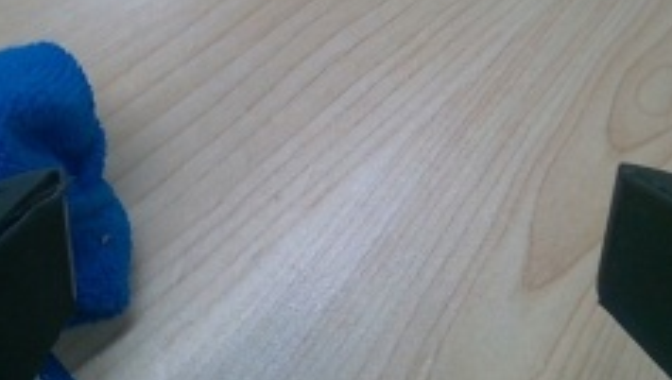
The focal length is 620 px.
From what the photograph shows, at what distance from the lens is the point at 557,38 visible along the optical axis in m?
0.215

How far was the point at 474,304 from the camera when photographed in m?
0.160

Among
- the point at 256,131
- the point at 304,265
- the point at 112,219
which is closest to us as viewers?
the point at 112,219

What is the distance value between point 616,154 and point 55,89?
0.514 ft

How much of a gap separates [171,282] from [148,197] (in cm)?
2.7

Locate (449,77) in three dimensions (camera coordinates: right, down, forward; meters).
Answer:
(0.036, -0.036, 0.200)

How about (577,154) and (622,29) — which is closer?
(577,154)

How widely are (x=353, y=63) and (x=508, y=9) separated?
0.207ft

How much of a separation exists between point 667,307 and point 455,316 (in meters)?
0.074

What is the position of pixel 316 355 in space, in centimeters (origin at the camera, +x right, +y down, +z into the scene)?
(-0.5, 3.9, 14.8)

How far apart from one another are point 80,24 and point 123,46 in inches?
0.75

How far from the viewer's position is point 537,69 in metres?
0.206

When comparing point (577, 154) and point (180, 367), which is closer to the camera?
point (180, 367)

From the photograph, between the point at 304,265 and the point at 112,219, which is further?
the point at 304,265

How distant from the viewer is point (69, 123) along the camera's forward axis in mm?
126

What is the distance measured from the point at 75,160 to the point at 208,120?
0.176ft

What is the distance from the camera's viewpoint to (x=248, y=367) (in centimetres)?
14.5

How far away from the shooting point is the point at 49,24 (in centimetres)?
19.6

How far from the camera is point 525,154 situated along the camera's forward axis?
0.613 ft

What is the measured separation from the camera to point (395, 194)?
0.175 m

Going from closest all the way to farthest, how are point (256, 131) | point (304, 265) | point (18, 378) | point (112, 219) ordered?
1. point (18, 378)
2. point (112, 219)
3. point (304, 265)
4. point (256, 131)

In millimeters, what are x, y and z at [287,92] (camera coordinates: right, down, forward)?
(-15, -31, 190)

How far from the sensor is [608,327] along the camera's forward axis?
161 mm
